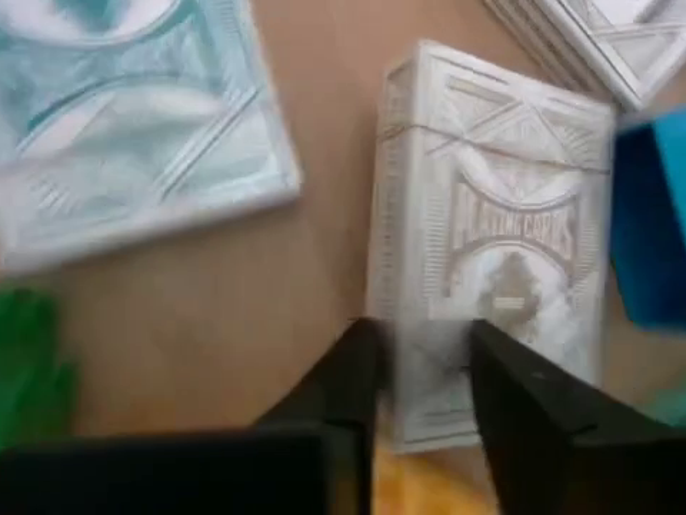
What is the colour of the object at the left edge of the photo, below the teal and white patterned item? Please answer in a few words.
It is bright green.
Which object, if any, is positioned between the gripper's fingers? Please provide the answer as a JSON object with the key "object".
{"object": "box of playing cards"}
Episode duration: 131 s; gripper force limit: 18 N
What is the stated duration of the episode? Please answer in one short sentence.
The stated duration of the episode is 131 s.
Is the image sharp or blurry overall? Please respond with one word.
Blurry
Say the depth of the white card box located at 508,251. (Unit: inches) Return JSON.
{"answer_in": 4.4}
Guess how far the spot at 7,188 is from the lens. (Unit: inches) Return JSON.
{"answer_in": 4.4}
